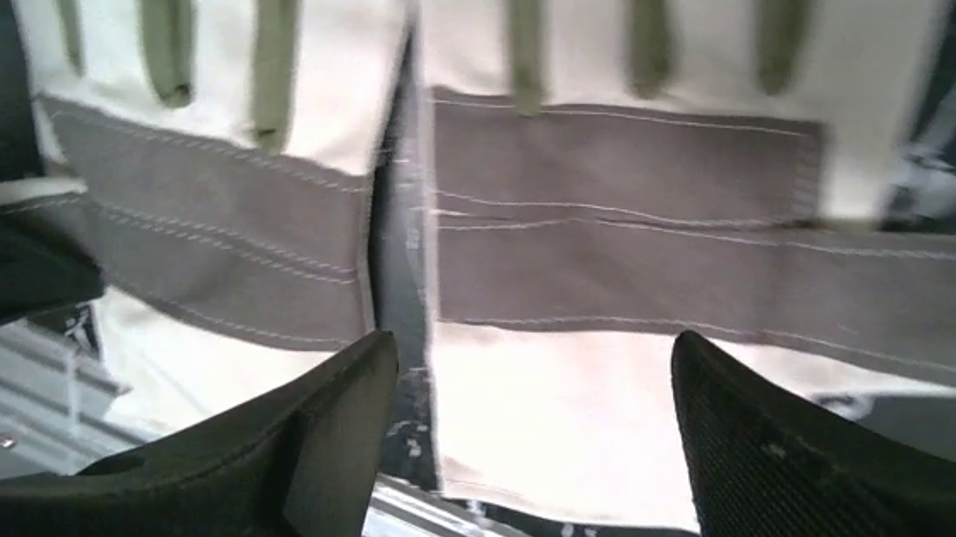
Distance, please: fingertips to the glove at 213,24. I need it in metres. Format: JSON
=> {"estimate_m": 0.15}
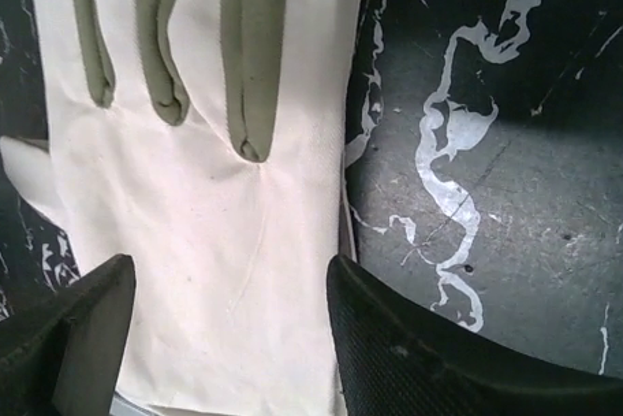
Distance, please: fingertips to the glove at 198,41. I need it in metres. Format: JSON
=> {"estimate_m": 0.08}
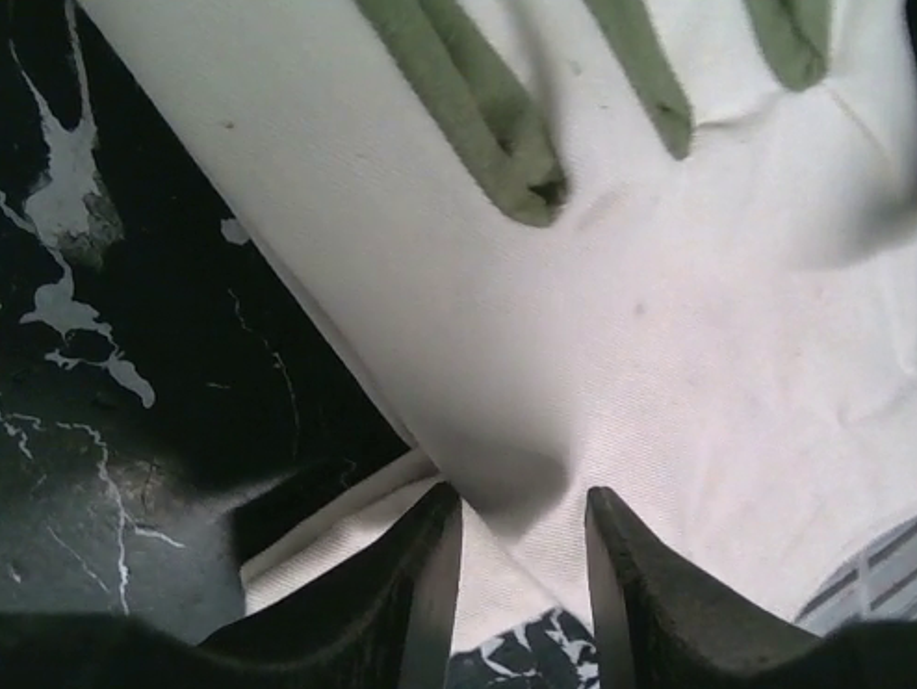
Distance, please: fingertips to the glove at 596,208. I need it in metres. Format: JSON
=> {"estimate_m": 0.06}
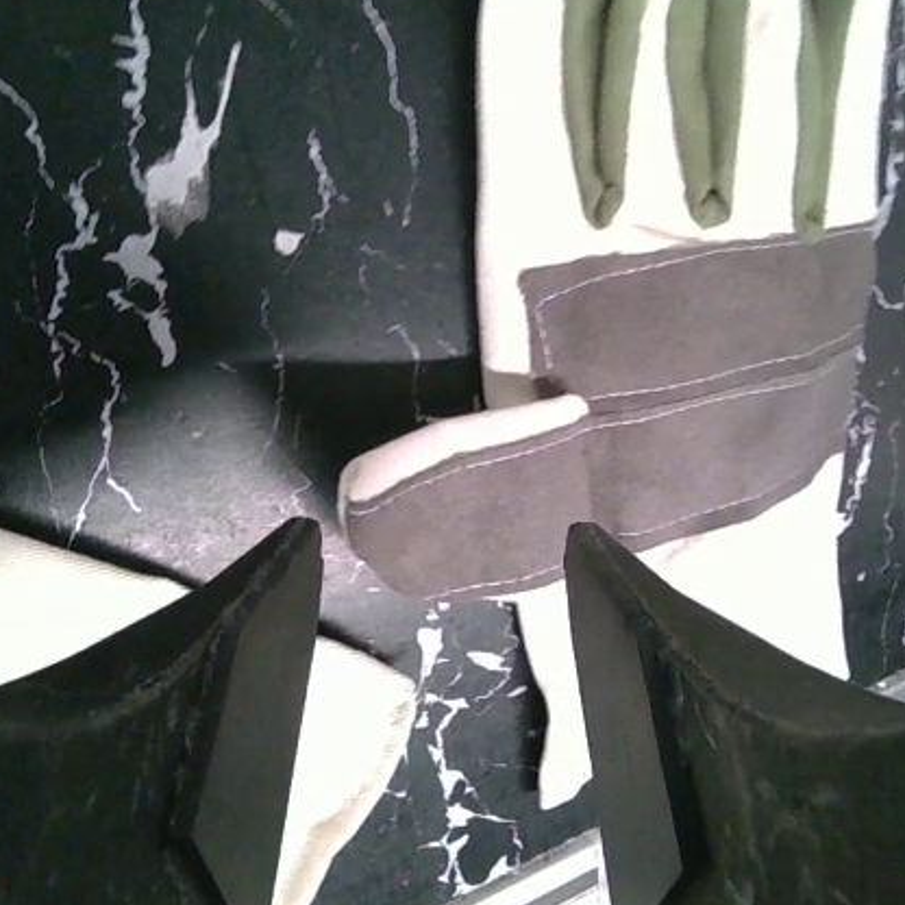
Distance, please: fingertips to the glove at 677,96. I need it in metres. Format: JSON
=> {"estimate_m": 0.13}
